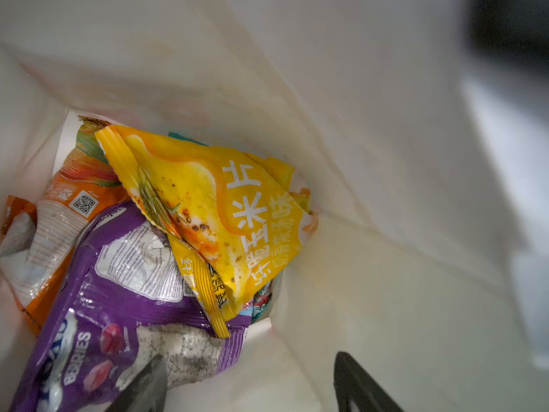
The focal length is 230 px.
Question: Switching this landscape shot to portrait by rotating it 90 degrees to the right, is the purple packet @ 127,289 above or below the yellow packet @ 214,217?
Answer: above

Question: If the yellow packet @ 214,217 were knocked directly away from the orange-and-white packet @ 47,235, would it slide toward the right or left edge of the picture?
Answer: right

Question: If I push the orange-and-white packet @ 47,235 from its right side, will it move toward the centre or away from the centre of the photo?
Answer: away from the centre

